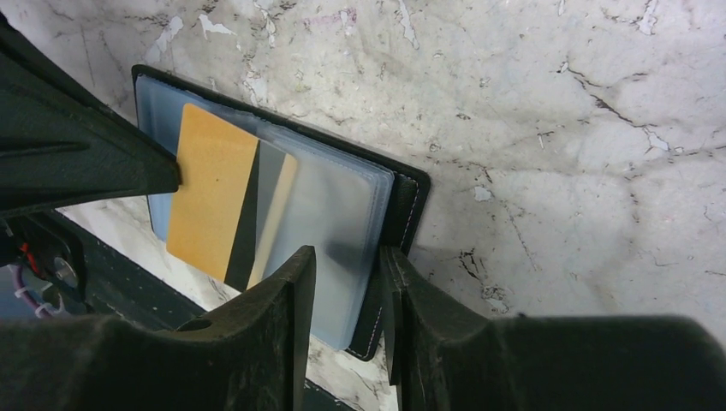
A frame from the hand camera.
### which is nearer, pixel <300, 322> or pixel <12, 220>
That's pixel <300, 322>.

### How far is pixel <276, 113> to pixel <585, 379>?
Just about 5.9 in.

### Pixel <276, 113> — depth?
I'd estimate 6.2 in.

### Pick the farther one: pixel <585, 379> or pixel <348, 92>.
Probably pixel <348, 92>.

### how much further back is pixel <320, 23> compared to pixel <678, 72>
Looks like 1.6 in.

